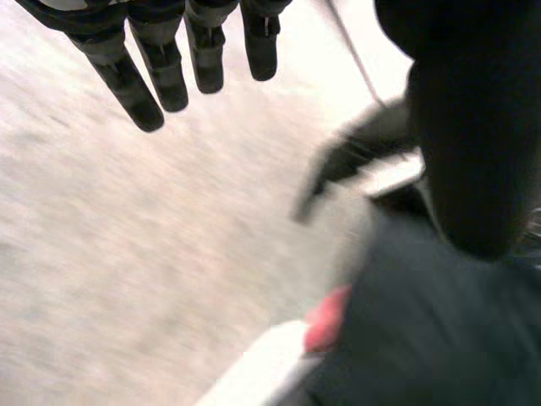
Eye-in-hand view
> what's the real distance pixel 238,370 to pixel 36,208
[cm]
48.1cm
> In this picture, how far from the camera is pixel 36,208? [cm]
52.8cm
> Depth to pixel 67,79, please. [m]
0.651m
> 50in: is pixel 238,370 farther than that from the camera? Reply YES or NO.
NO
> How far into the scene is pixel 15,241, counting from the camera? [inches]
19.3in
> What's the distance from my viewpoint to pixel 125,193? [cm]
65.8cm
